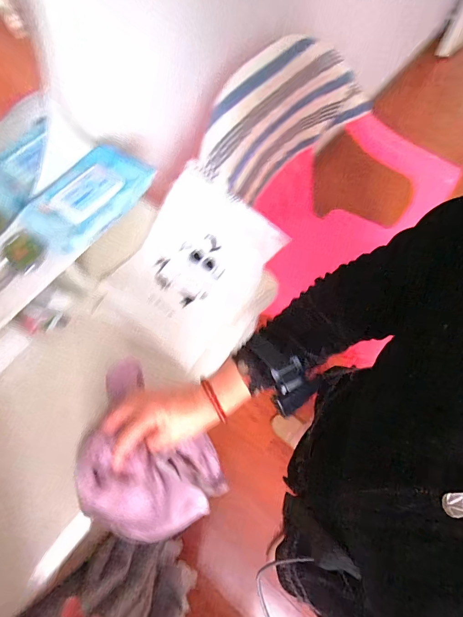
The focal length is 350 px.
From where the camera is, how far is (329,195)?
1.08 metres

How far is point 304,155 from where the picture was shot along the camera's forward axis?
3.135ft

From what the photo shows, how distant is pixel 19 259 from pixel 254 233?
1.268 ft

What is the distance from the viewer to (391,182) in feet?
3.30

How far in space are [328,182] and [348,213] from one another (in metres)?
0.13

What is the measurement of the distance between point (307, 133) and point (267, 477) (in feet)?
3.59

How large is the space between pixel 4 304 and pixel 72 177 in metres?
0.22

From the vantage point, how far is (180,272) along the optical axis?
2.086 ft

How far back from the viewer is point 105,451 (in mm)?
385

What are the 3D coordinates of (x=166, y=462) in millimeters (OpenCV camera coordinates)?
(-78, 184, 415)

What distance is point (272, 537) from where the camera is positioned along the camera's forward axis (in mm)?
1170

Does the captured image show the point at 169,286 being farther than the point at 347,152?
No

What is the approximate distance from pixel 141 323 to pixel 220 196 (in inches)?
10.64

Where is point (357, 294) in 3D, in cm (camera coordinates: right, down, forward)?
(14.3, -1.6, 39.3)

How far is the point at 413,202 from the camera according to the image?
3.423 ft

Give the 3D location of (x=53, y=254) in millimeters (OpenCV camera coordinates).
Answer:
(-274, -83, 535)

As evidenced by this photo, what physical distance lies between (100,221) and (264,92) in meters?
0.45

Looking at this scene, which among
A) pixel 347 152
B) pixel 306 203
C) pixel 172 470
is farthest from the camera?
pixel 306 203

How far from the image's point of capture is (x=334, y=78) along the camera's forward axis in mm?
861

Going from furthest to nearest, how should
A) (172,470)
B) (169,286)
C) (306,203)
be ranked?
(306,203)
(169,286)
(172,470)

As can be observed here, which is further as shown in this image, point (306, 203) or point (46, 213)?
point (306, 203)

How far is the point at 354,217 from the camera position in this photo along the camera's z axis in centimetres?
113.4
